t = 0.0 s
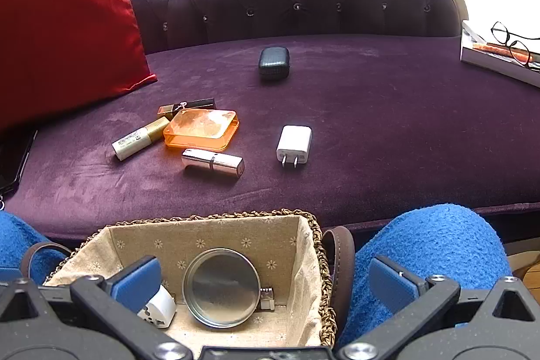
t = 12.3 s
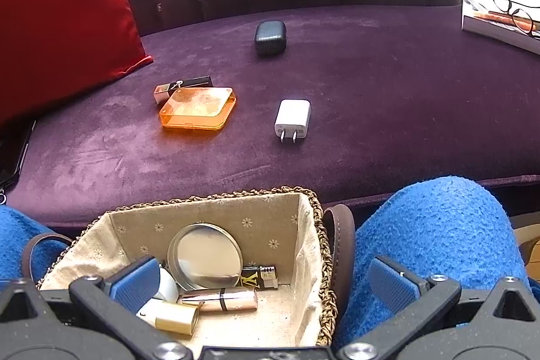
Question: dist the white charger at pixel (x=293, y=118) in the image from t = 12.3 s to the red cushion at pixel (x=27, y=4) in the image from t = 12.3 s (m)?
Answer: 0.474 m

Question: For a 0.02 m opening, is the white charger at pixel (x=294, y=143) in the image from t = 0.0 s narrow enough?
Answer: no

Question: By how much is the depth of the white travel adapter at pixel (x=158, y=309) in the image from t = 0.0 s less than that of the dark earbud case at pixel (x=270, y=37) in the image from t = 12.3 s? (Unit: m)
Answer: 0.168 m

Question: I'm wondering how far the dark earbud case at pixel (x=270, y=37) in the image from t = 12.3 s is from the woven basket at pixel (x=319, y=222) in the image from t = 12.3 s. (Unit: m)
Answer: 0.313 m

